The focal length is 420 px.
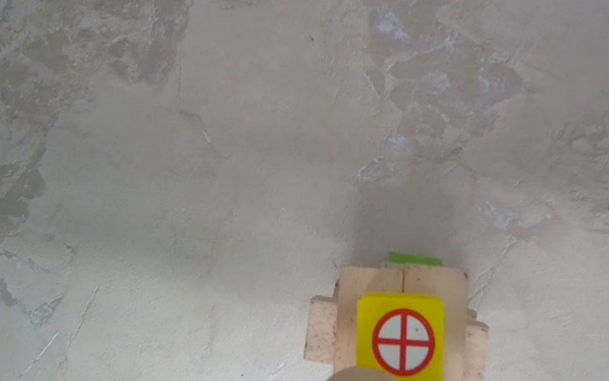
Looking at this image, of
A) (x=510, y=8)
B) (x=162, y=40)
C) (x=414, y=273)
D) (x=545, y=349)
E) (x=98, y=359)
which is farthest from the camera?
(x=162, y=40)

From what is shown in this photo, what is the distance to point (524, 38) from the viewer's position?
25.4cm

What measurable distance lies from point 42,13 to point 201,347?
25.0cm

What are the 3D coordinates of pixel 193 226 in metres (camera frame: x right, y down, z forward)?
(-0.071, 0.024, 0.289)

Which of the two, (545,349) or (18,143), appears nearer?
(545,349)

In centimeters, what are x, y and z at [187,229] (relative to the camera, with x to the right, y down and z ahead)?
(-7.5, 2.6, 29.0)

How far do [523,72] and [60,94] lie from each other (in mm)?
313

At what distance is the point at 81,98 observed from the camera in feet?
1.06

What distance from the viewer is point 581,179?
0.768ft

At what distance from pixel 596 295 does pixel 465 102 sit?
0.14 meters

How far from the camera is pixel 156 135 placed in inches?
12.00

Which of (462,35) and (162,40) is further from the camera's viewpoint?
(162,40)

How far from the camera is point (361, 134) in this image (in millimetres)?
271

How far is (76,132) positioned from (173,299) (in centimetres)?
13.0

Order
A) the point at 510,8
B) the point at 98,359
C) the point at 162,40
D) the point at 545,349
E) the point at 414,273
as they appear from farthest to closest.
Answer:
the point at 162,40 > the point at 98,359 > the point at 510,8 > the point at 545,349 > the point at 414,273

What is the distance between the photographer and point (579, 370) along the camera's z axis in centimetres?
21.9

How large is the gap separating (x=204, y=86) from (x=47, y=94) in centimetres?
11.6

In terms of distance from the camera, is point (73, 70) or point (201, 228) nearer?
point (201, 228)

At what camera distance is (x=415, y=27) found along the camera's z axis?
0.893 ft

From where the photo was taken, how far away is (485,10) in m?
0.26

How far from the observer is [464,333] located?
146 millimetres

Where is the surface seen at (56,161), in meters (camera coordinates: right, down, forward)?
(-0.168, -0.017, 0.321)

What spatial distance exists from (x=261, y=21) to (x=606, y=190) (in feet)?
0.79
